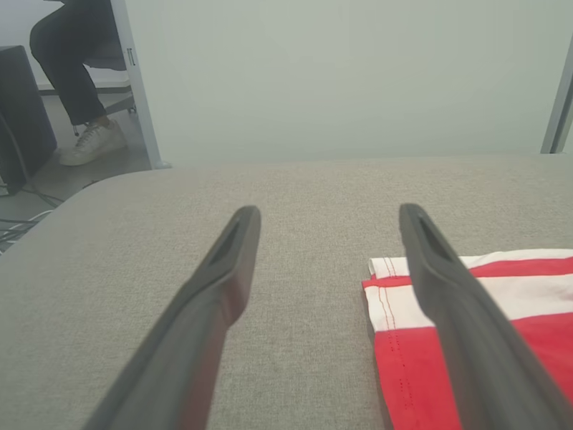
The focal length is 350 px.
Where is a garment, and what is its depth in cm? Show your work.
Position in the image: (76, 28)
Edges: (65, 4), (92, 119)
Apparent span = sqrt((92 - 65)^2 + (119 - 4)^2) = 118 px
Actual span ≈ 47.6 cm
Depth = focal length * actual span / apparent span = 350 * 47.6 / 118 = 141.2 cm
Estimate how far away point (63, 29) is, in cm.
136.6
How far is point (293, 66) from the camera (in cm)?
77.2
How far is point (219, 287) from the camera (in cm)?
7.3
